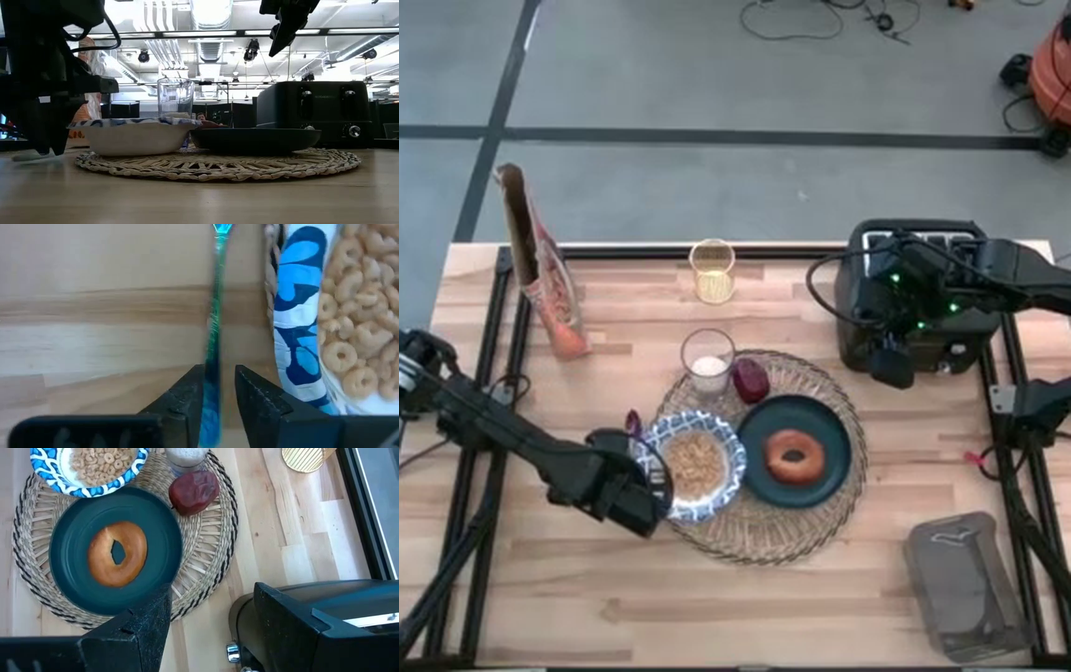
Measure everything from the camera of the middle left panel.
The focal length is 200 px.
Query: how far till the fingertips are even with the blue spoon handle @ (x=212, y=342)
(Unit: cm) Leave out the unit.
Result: 1.2
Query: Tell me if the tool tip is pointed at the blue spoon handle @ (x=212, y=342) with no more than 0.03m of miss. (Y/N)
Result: Y.
